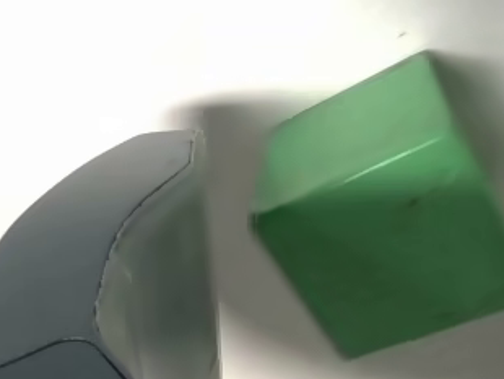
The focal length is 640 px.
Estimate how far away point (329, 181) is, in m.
0.111
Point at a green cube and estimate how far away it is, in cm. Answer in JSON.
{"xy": [378, 218], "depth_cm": 11.2}
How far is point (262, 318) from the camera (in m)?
0.184
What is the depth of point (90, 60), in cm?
15.2
